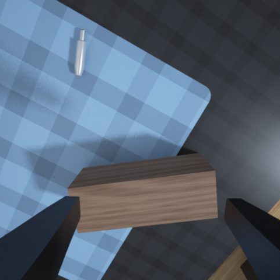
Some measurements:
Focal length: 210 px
Estimate how far from the lens the block near (145, 193) is. Use centimeters. Round it. Digits only.
19
Estimate how far from the lens the plug near (80, 53) is. Use centimeters. Round it. Digits only.
21
Estimate how far from the lens point (269, 0) is. Use centimeters. Round it. Digits only.
20
Estimate how far from the lens point (252, 15) is. Use centimeters. Round it. Digits only.
21
Estimate how far from the lens point (80, 272) is. Use centimeters. Round it. Digits only.
28
